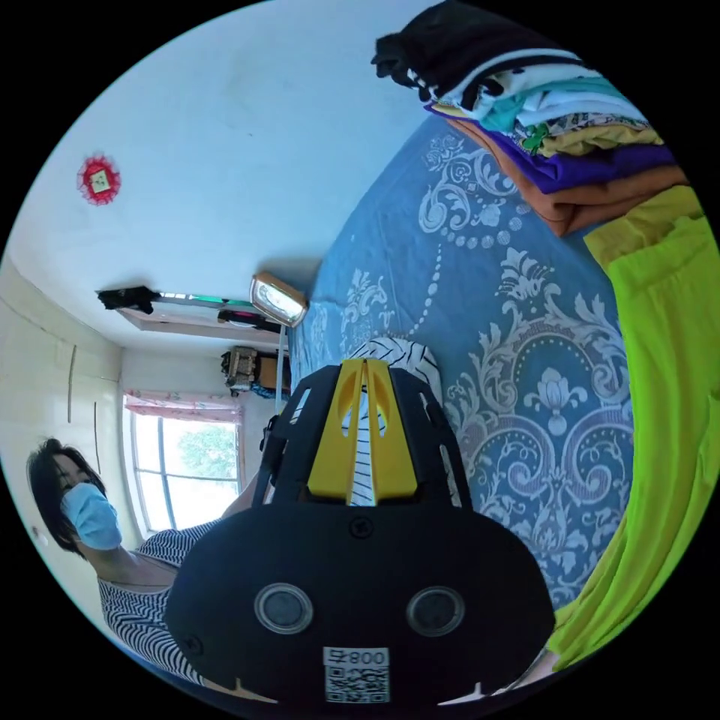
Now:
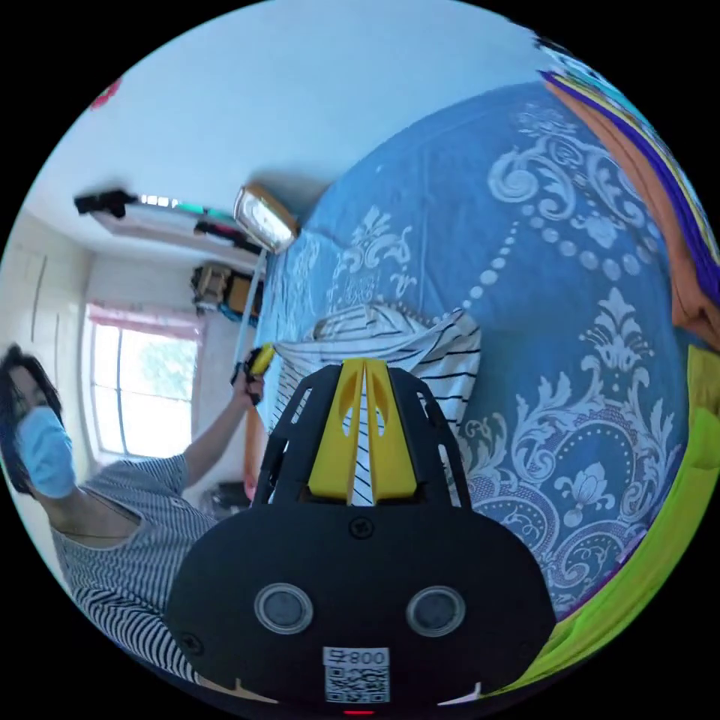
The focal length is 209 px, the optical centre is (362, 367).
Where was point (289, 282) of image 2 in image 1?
[309, 347]
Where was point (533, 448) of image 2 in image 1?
[495, 384]
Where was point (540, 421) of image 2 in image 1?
[490, 363]
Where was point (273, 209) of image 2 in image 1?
[283, 290]
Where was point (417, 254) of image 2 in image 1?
[390, 293]
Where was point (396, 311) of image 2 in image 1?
[386, 337]
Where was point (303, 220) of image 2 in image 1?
[309, 294]
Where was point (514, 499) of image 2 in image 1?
[501, 432]
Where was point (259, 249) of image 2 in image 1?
[278, 327]
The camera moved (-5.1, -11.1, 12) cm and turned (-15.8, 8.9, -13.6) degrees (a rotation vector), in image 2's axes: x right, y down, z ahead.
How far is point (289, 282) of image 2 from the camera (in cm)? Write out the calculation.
Same point in image 1: (309, 347)
Lens distortion: too large to triangulate
Estimated depth: about 110.5 cm
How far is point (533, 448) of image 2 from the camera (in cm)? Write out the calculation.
Same point in image 1: (495, 384)
Lens distortion: too large to triangulate
Estimated depth: about 19.1 cm
